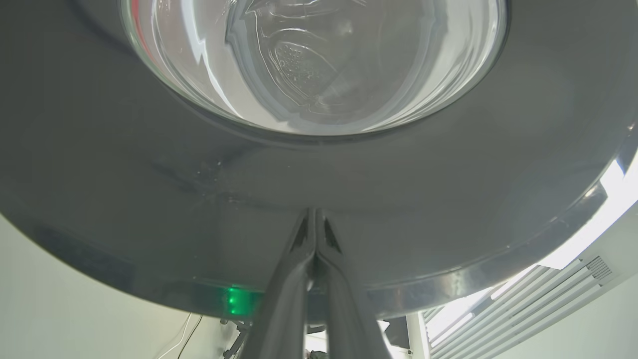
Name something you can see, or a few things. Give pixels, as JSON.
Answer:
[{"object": "washing machine door", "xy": [149, 199]}, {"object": "glass window", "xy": [319, 60]}]

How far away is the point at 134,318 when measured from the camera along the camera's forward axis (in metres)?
0.80
